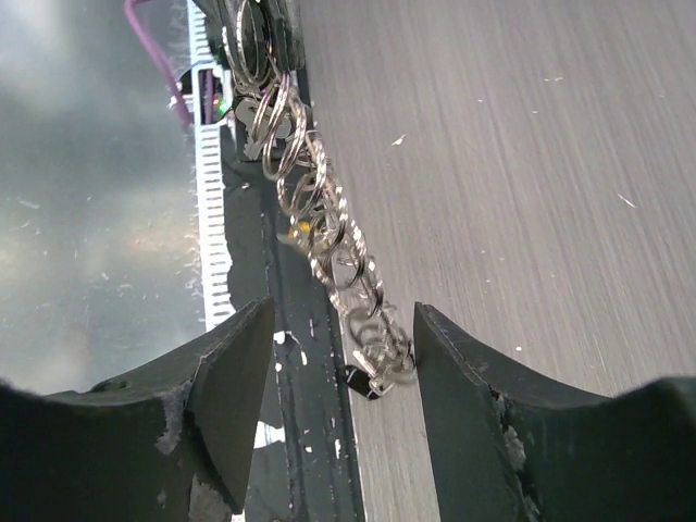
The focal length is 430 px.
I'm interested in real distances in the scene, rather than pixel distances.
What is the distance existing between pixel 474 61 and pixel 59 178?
52.8 cm

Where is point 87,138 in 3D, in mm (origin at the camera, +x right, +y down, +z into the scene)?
(-303, -141, 488)

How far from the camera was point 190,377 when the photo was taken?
81 millimetres

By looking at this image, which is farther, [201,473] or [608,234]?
[608,234]

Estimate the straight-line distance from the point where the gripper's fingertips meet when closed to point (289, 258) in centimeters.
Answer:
32.5

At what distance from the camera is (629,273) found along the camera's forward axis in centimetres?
49.4

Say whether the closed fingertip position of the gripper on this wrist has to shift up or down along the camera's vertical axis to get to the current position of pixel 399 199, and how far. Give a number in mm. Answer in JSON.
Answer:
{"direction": "up", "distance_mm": 89}

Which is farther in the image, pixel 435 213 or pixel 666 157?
pixel 666 157

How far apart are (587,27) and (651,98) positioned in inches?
5.24

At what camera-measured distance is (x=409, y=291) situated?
0.469 m

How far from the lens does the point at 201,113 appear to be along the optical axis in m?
0.509

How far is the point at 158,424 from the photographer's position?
2.41 inches

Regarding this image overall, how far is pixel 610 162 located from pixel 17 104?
72.2cm

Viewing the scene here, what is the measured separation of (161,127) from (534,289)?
0.471 meters

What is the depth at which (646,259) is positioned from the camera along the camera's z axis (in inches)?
19.69

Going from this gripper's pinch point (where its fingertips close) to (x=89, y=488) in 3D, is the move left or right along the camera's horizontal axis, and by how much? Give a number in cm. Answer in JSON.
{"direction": "left", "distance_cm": 2.9}

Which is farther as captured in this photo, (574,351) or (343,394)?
(574,351)

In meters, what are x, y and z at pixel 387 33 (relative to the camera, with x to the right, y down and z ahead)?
(0.051, -0.303, 0.564)

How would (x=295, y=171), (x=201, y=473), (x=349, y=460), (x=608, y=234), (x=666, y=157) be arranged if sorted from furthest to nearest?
(x=666, y=157) > (x=608, y=234) > (x=349, y=460) > (x=295, y=171) > (x=201, y=473)

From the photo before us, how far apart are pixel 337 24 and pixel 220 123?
21.2 centimetres

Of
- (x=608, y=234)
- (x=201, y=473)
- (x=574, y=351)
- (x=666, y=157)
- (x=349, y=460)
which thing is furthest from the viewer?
(x=666, y=157)

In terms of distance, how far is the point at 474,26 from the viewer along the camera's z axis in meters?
0.578

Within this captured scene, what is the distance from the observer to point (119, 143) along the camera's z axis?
48.9 centimetres

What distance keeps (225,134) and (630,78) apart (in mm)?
541

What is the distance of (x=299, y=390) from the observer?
431 millimetres

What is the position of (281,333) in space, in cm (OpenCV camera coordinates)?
(-7.2, 7.6, 44.5)

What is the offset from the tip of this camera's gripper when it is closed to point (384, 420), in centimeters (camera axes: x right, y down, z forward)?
(3.8, 14.4, 28.0)
